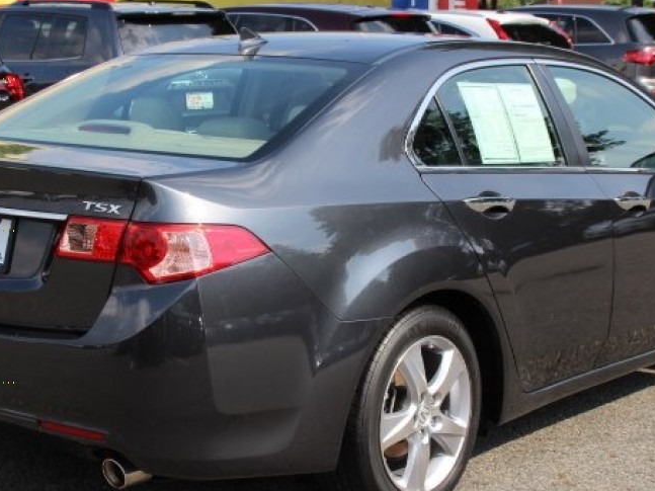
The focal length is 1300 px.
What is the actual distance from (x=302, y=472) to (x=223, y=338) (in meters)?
0.55

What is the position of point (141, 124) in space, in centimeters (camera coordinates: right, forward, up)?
(-64, 446, 42)

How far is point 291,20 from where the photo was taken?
13133 millimetres

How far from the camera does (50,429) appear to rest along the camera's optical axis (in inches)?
148

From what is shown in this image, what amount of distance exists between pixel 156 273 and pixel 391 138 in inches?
42.2

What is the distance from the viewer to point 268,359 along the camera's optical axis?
12.3ft

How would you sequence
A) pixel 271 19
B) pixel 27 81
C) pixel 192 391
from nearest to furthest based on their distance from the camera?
pixel 192 391 < pixel 27 81 < pixel 271 19

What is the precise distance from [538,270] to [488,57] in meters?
0.84

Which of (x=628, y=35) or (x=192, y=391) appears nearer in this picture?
(x=192, y=391)

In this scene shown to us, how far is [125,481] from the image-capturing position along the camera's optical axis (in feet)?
12.2

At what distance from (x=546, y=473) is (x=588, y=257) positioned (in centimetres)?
82

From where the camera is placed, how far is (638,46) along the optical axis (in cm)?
1738

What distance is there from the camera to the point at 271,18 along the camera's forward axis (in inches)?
522

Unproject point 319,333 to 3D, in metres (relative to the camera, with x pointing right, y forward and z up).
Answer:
(-0.02, 3.83, -0.26)

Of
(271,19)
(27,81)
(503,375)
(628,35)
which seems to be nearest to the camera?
(503,375)

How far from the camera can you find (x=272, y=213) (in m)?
3.81

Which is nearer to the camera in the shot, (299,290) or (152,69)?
(299,290)

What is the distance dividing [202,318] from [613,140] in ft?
7.89

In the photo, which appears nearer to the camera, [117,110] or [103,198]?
[103,198]

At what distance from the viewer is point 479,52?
4.87 metres

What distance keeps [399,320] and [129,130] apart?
1131mm

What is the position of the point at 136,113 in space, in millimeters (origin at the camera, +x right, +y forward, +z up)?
(-669, 4557, 460)

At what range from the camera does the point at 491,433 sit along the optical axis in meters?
5.24
